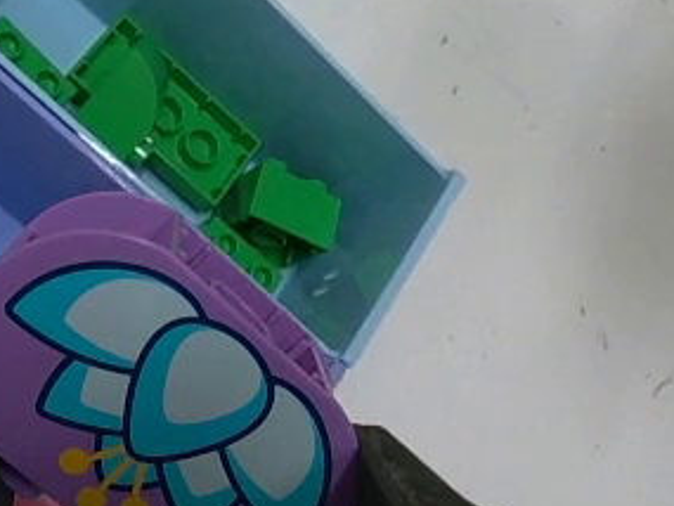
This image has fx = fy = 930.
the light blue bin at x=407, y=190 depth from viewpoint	30.2 centimetres
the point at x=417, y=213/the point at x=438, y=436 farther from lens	the point at x=438, y=436
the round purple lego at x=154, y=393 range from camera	12.4 centimetres
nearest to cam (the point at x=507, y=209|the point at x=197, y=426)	the point at x=197, y=426
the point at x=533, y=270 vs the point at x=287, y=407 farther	the point at x=533, y=270
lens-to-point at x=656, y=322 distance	44.0 centimetres
